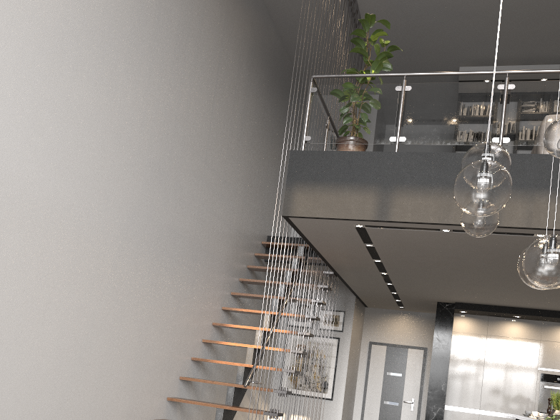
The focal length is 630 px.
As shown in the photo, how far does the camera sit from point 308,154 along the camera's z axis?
569cm

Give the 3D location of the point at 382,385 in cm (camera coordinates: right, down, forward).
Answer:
(176, 298, 1047)

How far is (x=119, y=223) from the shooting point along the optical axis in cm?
521

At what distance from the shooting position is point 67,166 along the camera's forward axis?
178 inches

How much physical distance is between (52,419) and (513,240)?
401cm

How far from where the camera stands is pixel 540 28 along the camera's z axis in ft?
27.7

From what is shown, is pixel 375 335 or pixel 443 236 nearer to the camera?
pixel 443 236

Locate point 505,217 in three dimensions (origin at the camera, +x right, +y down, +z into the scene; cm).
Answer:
(178, 7, 510)

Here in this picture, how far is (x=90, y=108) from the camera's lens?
4800 mm

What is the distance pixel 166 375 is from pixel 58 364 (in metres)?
1.85

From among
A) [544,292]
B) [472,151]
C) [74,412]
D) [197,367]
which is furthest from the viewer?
[544,292]

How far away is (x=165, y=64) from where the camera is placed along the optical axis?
5962 mm

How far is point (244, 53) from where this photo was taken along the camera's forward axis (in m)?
7.95

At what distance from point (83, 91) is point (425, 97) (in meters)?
2.83

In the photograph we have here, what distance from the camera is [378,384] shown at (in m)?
10.5

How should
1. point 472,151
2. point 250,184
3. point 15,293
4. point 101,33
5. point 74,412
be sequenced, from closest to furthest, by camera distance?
point 472,151 < point 15,293 < point 74,412 < point 101,33 < point 250,184

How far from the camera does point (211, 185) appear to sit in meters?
7.09

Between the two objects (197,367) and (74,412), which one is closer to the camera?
(74,412)

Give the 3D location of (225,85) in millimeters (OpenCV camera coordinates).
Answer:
(-620, -1383, 7401)

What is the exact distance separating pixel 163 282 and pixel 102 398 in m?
1.38

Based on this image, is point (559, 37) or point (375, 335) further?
point (375, 335)

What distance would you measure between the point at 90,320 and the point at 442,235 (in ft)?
10.1

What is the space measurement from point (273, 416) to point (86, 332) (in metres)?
2.07
